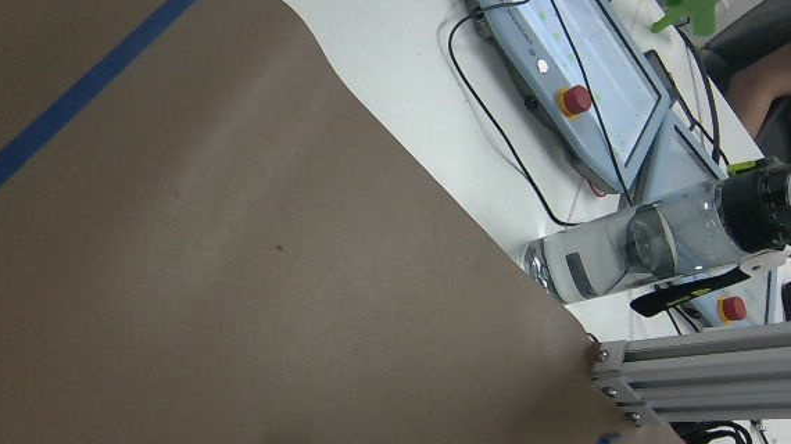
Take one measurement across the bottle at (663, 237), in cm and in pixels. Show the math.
Actual size ≈ 6.3 cm
Edge pixels: (652, 202), (676, 276)
Size in the image = √((676 - 652)² + (276 - 202)²) = 78 px
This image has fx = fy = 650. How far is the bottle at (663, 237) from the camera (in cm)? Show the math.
Distance = focal length × actual size / size in the image = 650 × 6.3 / 78 = 52.5 cm
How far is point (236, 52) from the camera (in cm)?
34.9
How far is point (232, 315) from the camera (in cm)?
31.1
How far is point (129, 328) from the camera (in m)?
0.28
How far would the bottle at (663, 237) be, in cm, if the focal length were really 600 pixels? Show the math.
Distance = focal length × actual size / size in the image = 600 × 6.3 / 78 = 48.5 cm
